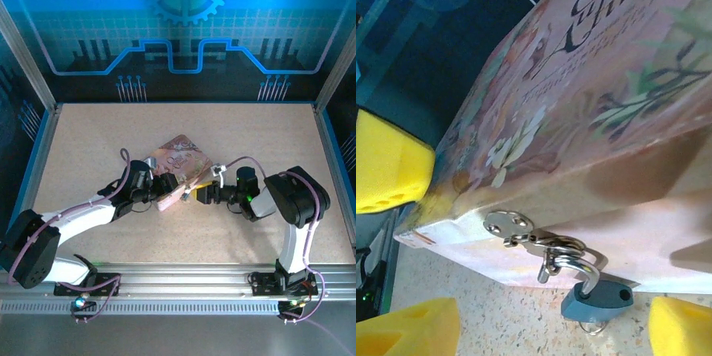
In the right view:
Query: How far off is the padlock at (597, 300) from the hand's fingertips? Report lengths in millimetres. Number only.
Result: 39
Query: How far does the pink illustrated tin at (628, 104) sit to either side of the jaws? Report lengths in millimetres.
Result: 15 to the right
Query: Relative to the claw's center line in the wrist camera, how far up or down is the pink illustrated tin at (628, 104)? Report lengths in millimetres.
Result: 60 up
